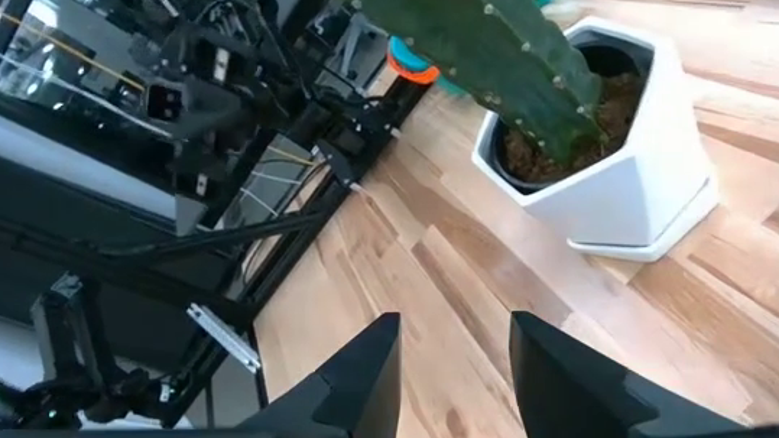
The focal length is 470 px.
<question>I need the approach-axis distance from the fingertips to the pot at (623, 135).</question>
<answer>Something like 205 mm.</answer>
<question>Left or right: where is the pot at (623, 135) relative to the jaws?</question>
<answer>Right, I think.</answer>
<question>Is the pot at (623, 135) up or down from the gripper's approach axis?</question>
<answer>You'd move up.</answer>
